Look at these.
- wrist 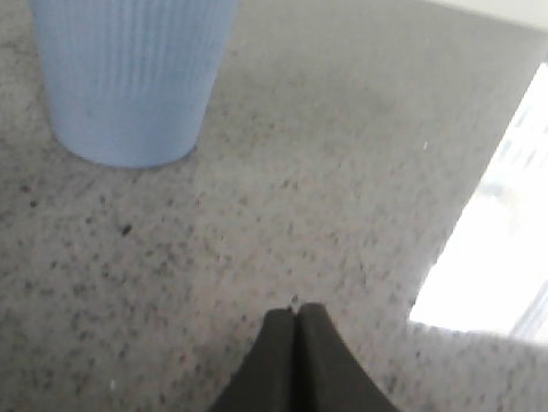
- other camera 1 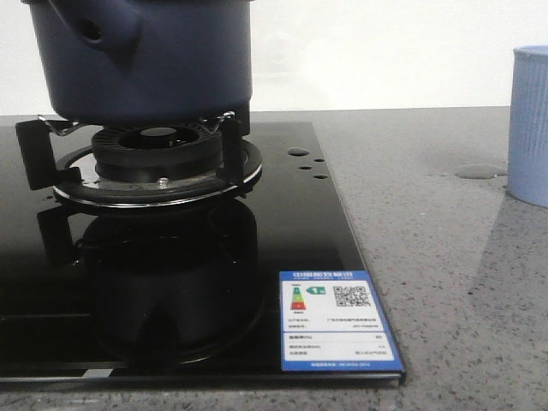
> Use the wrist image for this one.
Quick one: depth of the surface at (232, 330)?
6.7 inches.
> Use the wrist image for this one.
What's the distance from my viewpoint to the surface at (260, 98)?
11.6 inches.
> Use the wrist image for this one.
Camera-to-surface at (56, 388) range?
5.6 inches.
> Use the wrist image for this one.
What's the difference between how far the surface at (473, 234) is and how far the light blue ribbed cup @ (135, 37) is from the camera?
2.3 inches.
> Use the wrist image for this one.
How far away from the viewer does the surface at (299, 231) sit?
8.4 inches.
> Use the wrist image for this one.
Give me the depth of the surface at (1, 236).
7.0 inches.
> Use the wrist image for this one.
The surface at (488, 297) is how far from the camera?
8.2 inches.
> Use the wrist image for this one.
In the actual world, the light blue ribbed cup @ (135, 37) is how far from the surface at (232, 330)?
3.8 inches.
